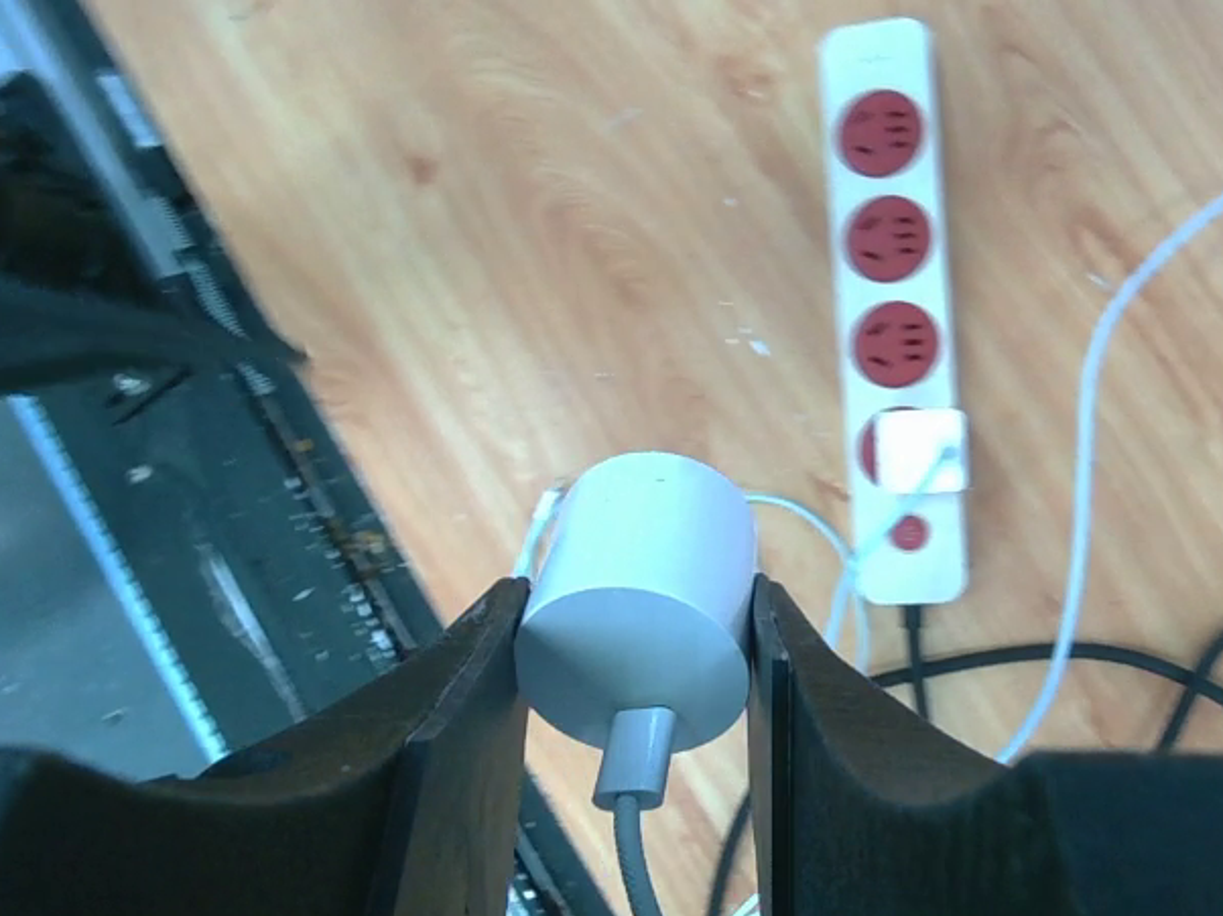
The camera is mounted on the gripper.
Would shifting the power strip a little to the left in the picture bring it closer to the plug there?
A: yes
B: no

A: yes

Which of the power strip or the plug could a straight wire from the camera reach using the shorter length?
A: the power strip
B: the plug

B: the plug

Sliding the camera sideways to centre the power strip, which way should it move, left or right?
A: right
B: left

A: right

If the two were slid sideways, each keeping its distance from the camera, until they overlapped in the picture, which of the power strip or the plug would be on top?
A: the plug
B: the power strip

A: the plug

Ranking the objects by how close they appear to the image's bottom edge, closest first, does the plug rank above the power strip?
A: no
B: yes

B: yes

